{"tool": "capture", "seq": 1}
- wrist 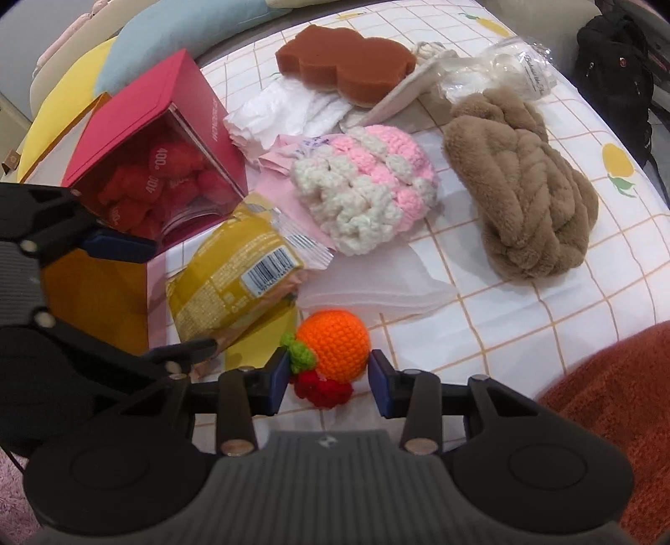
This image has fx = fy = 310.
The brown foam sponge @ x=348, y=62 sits 224 mm from the camera.
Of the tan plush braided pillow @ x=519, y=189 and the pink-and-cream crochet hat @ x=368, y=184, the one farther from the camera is the pink-and-cream crochet hat.
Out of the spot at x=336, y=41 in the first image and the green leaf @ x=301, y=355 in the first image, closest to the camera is the green leaf @ x=301, y=355 in the first image.
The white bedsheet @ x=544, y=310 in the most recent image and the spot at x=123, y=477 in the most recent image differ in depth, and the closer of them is the spot at x=123, y=477 in the most recent image.
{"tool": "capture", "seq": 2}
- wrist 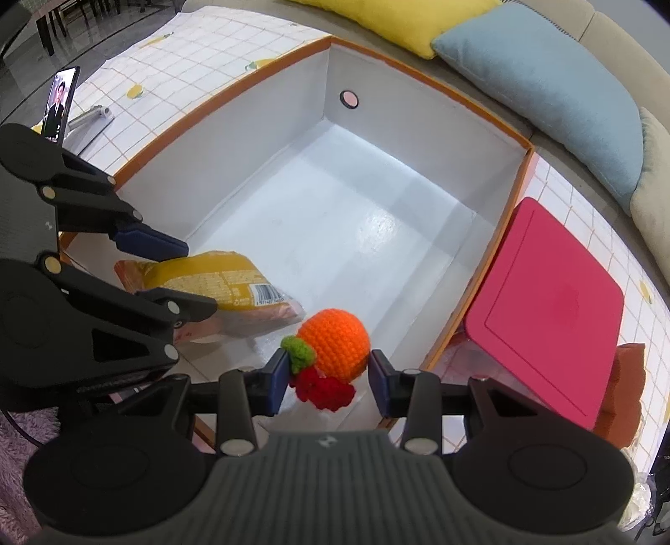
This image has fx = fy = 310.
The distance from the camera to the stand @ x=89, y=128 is 320 mm.
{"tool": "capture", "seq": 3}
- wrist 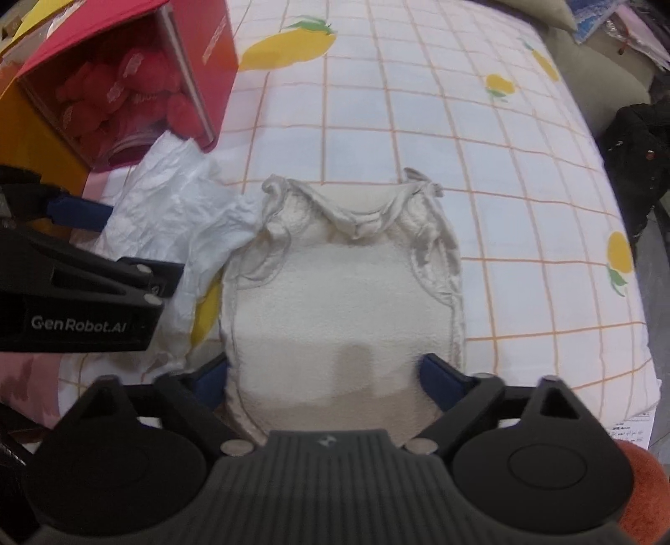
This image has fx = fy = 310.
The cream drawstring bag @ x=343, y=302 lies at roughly 165 mm from the camera.
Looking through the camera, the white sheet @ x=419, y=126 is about 209 mm away.
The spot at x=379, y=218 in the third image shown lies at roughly 163 mm from the camera.
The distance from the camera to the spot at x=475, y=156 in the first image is 129 mm.
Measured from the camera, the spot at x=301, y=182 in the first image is 192 mm away.
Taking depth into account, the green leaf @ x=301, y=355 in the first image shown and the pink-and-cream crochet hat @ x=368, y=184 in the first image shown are 109 mm apart.
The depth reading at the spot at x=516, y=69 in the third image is 249 mm.
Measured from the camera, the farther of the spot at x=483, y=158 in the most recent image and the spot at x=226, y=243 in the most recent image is the spot at x=483, y=158 in the most recent image.
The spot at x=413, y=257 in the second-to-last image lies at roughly 286 mm from the camera.
